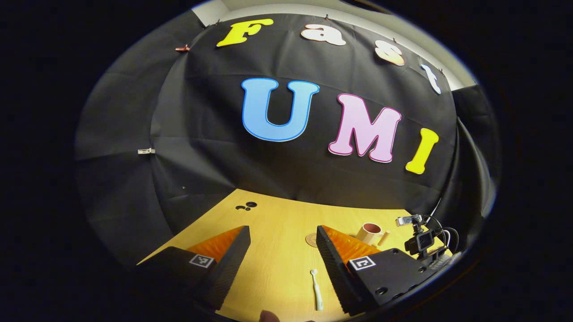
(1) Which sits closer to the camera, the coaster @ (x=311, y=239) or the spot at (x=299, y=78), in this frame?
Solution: The coaster @ (x=311, y=239).
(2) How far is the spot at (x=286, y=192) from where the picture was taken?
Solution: Roughly 72.5cm.
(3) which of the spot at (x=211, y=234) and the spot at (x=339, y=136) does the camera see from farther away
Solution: The spot at (x=339, y=136).
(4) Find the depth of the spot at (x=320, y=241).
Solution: Roughly 12.4cm.
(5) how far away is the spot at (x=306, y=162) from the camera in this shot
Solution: Roughly 65.3cm.
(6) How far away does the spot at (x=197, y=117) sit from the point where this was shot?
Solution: Roughly 58.2cm.
